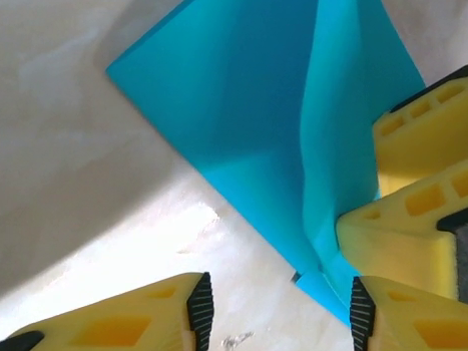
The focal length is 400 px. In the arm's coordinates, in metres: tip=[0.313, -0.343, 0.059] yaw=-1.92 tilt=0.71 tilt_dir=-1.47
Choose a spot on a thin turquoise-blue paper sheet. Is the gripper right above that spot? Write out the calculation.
Thin turquoise-blue paper sheet: pixel (267, 78)
Where the gripper would land: (200, 238)
Error right in the image ~ 0.019 m
Error up in the image ~ 0.051 m
Image right, in the arm's axes = (cos(yaw), sin(yaw)) = (cos(-1.92), sin(-1.92)) = (-0.342, -0.940)
Image up, in the arm's axes = (-sin(yaw), cos(yaw)) = (0.940, -0.342)
Move = error right * image right + error up * image up = 0.019 * (-0.342, -0.940) + 0.051 * (0.940, -0.342) = (0.041, -0.035) m
Target = tip + move = (0.313, -0.343) + (0.041, -0.035) = (0.354, -0.378) m
Distance to move = sqrt(0.041**2 + (-0.035)**2) = 0.054 m
Lined up (within 0.02 m)? 0.054 >= 0.02, so no
